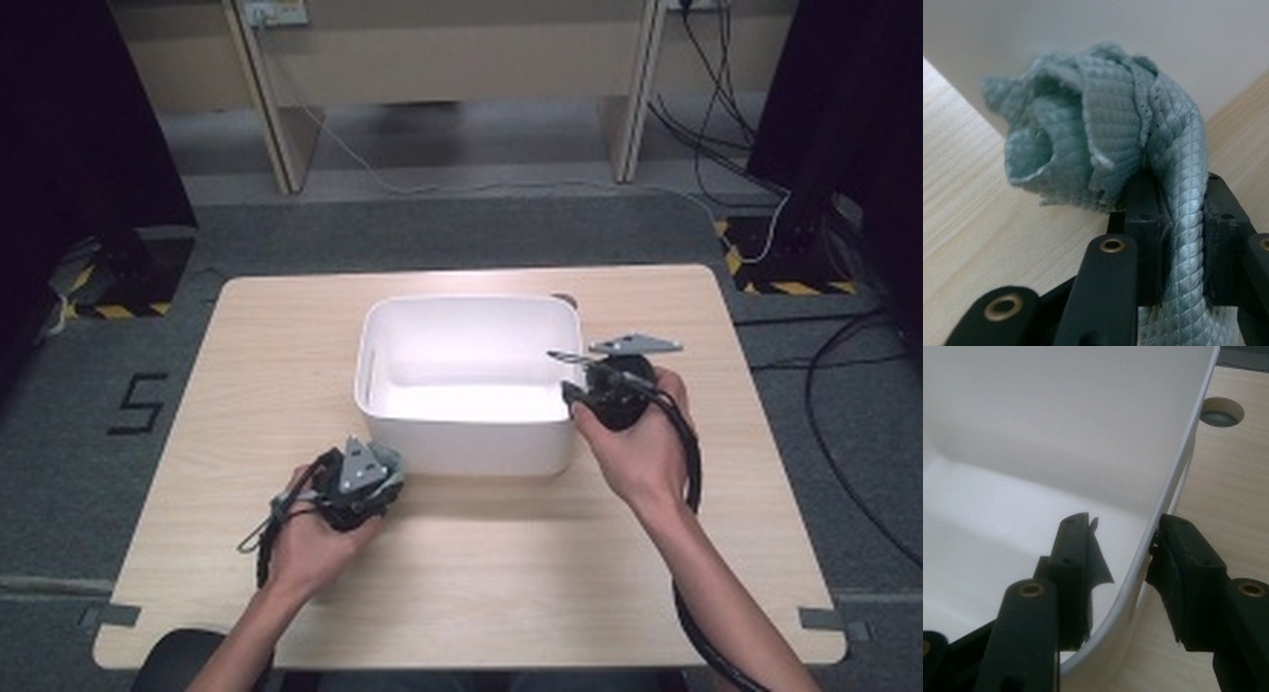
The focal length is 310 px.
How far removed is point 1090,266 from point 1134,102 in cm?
4.9

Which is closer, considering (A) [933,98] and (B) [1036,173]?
(B) [1036,173]

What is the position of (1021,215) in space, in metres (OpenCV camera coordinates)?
(-0.035, 0.020, 0.157)

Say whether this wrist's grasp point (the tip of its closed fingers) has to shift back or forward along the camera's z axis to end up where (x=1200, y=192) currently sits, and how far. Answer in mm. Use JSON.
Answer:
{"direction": "back", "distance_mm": 26}

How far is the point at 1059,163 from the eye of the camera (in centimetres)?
8.7

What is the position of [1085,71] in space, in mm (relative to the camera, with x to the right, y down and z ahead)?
(-3, -27, 83)

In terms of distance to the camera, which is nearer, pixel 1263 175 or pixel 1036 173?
pixel 1036 173

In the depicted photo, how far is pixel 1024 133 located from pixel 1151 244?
4.5cm

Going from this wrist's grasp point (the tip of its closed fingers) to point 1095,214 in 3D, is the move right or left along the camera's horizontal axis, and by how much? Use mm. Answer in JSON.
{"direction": "left", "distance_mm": 28}

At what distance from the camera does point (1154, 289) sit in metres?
0.076

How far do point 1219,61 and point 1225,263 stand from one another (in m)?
0.132

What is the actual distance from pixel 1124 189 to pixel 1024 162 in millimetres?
30

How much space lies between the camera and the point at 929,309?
148mm

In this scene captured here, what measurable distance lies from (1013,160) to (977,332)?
0.045 meters

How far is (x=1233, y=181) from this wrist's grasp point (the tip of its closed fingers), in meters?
0.042

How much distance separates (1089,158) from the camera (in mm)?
89

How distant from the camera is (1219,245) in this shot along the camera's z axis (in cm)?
7.2

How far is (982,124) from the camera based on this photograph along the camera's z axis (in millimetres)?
195

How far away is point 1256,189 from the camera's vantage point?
0.423 ft

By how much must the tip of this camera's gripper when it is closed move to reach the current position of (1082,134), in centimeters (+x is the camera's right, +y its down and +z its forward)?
(-3.2, -1.8, -2.3)

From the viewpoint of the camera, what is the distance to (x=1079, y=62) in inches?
3.34

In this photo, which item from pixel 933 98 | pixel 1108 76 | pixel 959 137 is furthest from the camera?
pixel 933 98

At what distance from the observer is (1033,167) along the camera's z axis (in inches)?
3.56

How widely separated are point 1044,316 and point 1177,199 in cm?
4.4

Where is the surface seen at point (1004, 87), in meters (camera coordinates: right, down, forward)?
(-0.023, -0.022, 0.085)

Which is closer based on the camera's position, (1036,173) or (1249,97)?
(1036,173)

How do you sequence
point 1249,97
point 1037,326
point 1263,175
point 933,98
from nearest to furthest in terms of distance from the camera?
point 1037,326 < point 1263,175 < point 1249,97 < point 933,98
